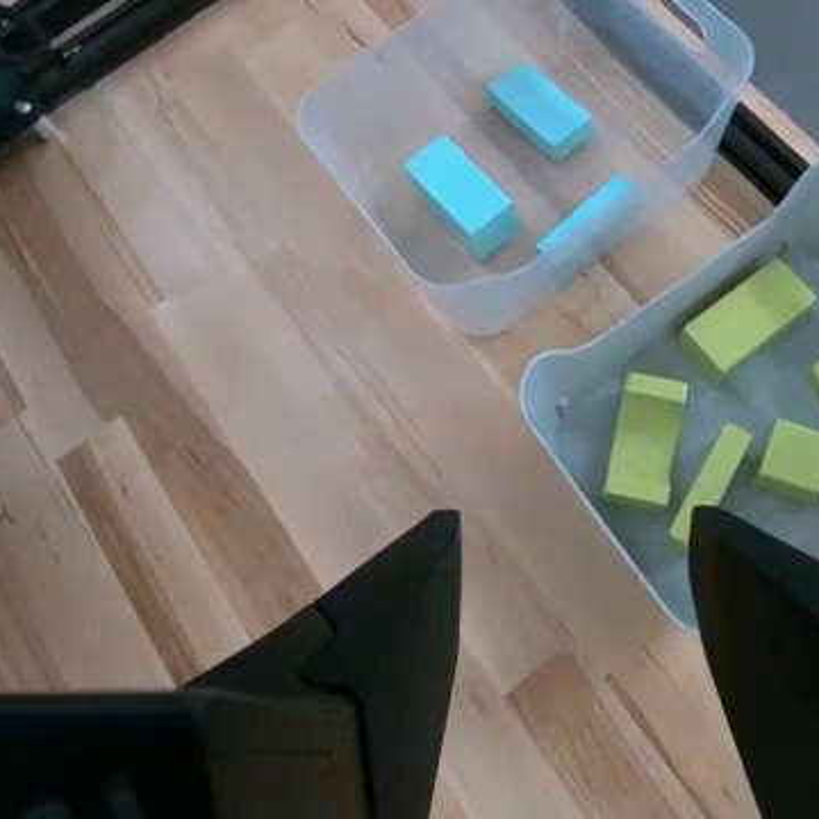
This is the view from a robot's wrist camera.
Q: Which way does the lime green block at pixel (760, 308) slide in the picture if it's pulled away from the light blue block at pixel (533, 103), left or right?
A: right
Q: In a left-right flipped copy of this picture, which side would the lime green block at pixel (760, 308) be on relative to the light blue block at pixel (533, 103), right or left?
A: left
